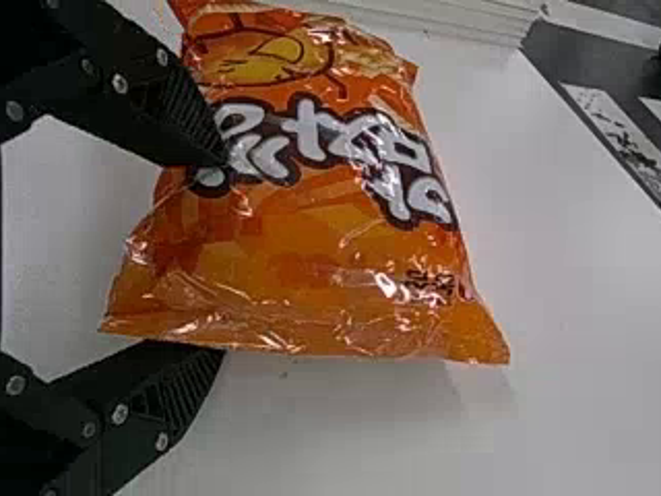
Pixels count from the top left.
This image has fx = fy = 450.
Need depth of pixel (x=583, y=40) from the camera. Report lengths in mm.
About 3135 millimeters from the camera.
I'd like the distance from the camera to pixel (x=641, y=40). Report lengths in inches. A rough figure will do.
It's 144 inches away.
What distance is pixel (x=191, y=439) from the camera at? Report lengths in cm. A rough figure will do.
I'd estimate 18 centimeters.
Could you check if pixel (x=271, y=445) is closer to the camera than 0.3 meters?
Yes
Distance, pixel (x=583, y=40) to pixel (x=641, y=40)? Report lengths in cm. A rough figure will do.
roughly 103 centimeters
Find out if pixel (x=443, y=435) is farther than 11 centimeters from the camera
Yes
